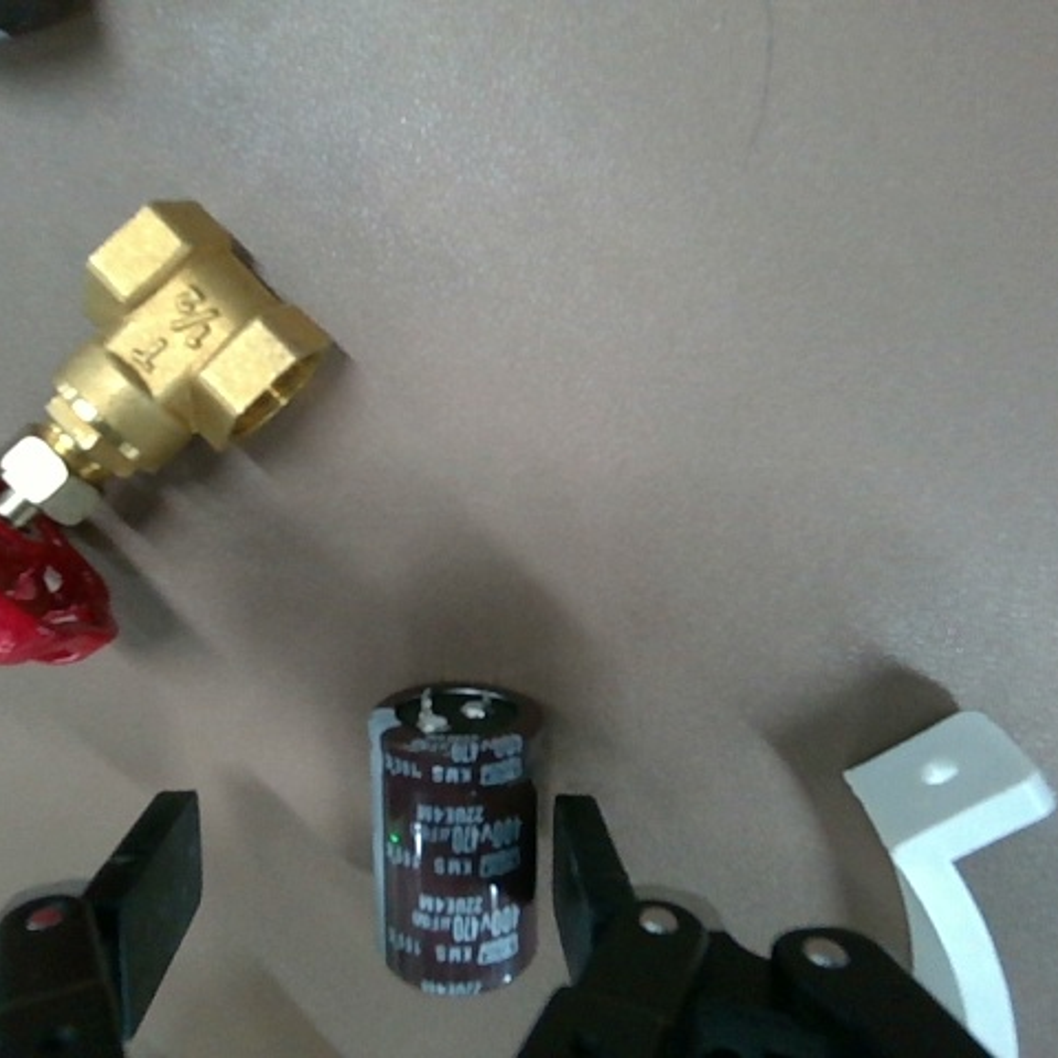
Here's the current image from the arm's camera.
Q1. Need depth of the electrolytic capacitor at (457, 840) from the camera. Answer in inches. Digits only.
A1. 5

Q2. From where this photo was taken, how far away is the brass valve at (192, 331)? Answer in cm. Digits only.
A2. 13

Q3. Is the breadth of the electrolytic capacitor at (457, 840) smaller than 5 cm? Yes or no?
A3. Yes

